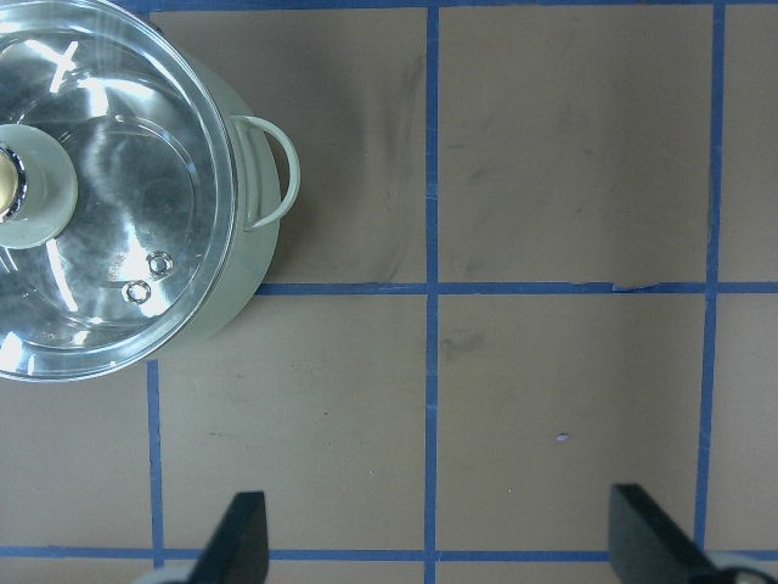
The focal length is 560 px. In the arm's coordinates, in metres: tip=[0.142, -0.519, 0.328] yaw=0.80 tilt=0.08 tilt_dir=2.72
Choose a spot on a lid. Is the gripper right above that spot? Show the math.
Lid: at (119, 203)
Spot straight below the gripper: (417, 351)
Gap right in the picture ≈ -0.215 m
Gap up in the picture ≈ 0.119 m
Picture right, in the arm's axes = (cos(yaw), sin(yaw)) = (cos(0.80), sin(0.80)) = (0.697, 0.717)
Picture up, in the arm's axes = (-sin(yaw), cos(yaw)) = (-0.717, 0.697)
Move = gap right * picture right + gap up * picture up = -0.215 * (0.697, 0.717) + 0.119 * (-0.717, 0.697) = (-0.235, -0.071) m
Goal = tip + move = (0.142, -0.519) + (-0.235, -0.071) = (-0.093, -0.590) m
Length of the move = sqrt((-0.235)^2 + (-0.071)^2) = 0.245 m
Lined up (within 0.02 m)? 0.245 >= 0.02, so no
